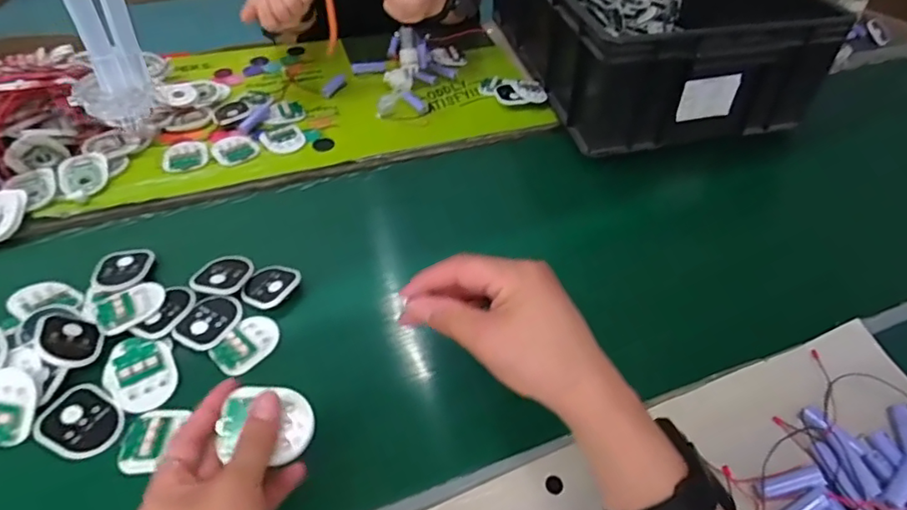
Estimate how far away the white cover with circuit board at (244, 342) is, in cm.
51.6
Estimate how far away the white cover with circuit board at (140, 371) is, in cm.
48.5
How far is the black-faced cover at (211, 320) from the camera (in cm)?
52.5
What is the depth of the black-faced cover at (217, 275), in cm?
56.9
